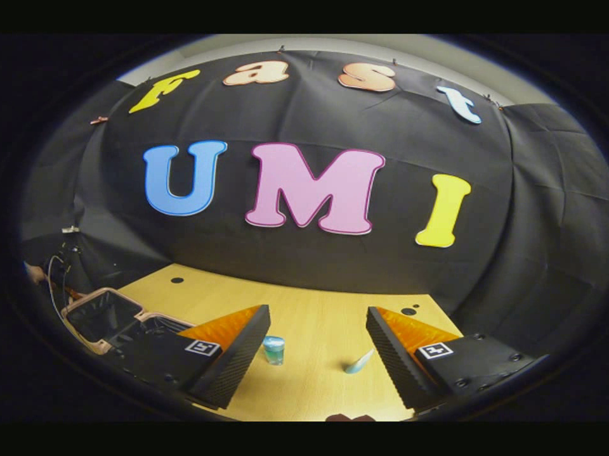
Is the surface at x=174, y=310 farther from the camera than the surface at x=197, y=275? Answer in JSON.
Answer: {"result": false}
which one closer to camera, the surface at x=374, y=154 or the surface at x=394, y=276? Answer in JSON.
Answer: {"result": "surface at x=374, y=154"}
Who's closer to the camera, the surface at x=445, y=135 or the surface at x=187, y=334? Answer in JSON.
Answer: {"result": "surface at x=187, y=334"}
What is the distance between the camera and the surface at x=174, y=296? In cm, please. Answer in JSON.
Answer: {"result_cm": 52.1}
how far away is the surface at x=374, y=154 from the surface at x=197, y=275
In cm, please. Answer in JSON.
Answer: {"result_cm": 83.3}
